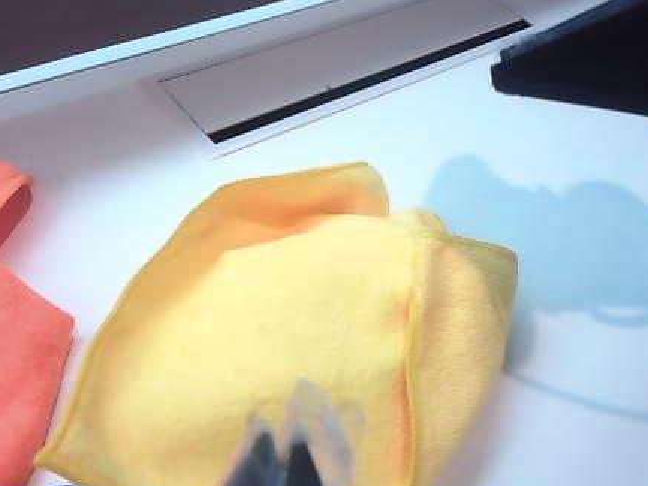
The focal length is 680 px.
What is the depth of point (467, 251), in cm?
35.2
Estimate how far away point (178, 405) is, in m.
0.30
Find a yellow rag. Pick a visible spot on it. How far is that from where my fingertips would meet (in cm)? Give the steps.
Where the fingertips would meet: at (278, 463), depth ≈ 9.5 cm
Yellow rag: at (291, 280), depth ≈ 34.5 cm
Ahead = object depth - fingertip depth = 34.5 - 9.5 = 25.0 cm
Right of the fingertips ≈ -1.8 cm
Down from the fingertips ≈ 0.7 cm
Distance = sqrt(ahead^2 + right^2 + down^2) = sqrt(25.0^2 + (-1.8)^2 + 0.7^2) = 25.1 cm
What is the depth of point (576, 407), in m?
0.38
